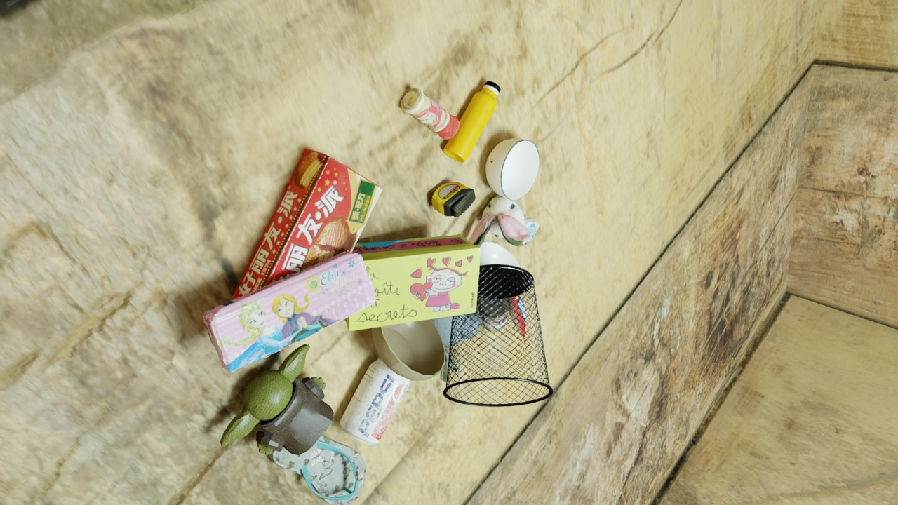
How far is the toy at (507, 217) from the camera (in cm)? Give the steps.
Endpoints: (471, 227), (538, 227)
Physical span: about 12.9 cm
Apparent span = 538 - 471 = 67 px
Focal length: about 640 px
Depth = focal length * physical span / apparent span = 640 * 12.9 / 67 = 123.2 cm
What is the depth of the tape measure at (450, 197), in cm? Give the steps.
Endpoints: (430, 199), (475, 199)
Physical span: about 7.7 cm
Apparent span = 475 - 430 = 45 px
Depth = focal length * physical span / apparent span = 640 * 7.7 / 45 = 109.5 cm
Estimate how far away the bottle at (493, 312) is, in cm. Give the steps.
Endpoints: (494, 298), (494, 329)
Physical span: about 6.2 cm
Apparent span = 329 - 298 = 31 px
Depth = focal length * physical span / apparent span = 640 * 6.2 / 31 = 128.0 cm
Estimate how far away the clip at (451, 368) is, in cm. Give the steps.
Endpoints: (450, 348), (445, 381)
Physical span: about 6.7 cm
Apparent span = sqrt((450 - 445)^2 + (381 - 348)^2) = 33 px
Depth = focal length * physical span / apparent span = 640 * 6.7 / 33 = 129.9 cm
